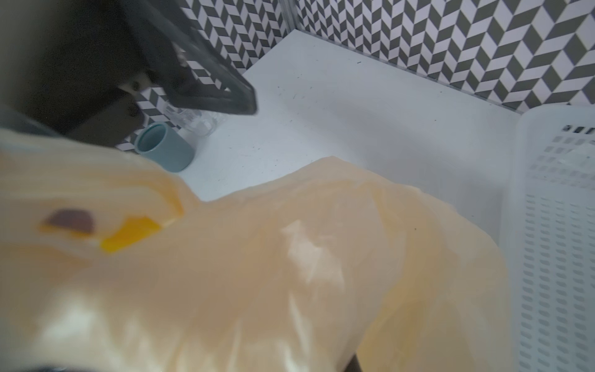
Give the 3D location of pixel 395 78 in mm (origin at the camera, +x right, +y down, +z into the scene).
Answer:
(198, -230, 456)

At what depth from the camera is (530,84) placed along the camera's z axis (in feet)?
1.064

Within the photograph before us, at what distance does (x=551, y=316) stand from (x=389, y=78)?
43.9cm

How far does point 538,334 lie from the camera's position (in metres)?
0.240

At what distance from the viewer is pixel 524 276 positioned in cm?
26.3

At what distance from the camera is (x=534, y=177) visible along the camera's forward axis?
0.935ft

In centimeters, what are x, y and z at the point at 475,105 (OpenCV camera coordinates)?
(31.5, -14.8, 38.6)

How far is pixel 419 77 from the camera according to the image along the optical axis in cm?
44.4

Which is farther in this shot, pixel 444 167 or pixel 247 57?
pixel 247 57

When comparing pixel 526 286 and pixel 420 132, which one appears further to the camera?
pixel 420 132

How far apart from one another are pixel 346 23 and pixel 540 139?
0.435 metres

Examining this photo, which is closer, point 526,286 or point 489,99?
point 526,286

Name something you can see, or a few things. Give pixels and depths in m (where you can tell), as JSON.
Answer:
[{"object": "clear glass", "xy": [193, 124]}, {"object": "blue-grey cup", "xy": [164, 148], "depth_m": 0.411}]

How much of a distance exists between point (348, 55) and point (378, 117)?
0.207 metres

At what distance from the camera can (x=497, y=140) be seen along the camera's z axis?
1.140ft

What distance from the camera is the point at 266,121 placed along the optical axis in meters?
0.475

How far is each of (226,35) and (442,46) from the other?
48.9 cm

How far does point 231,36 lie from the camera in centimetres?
53.5
